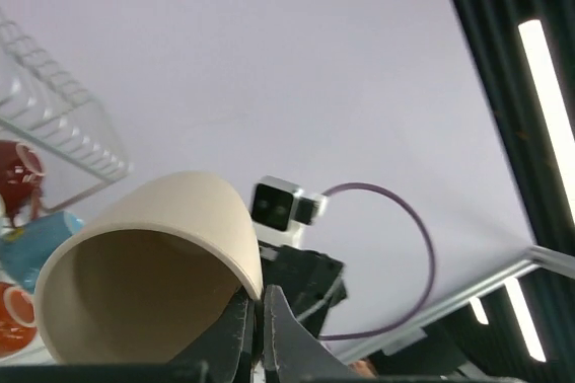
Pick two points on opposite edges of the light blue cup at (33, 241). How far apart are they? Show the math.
Real span ≈ 10.4 cm
Endpoints: (9, 275), (55, 212)
Span in the image = √((55 - 9)² + (275 - 212)²) = 78 px
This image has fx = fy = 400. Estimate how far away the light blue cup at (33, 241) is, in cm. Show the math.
Depth = focal length · real span / span in the image = 400 · 10.4 / 78 = 53.3 cm
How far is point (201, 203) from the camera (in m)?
0.155
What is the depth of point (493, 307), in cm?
349.7
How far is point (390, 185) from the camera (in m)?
0.844
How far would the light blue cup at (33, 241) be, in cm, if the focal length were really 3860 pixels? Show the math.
Depth = focal length · real span / span in the image = 3860 · 10.4 / 78 = 514.7 cm
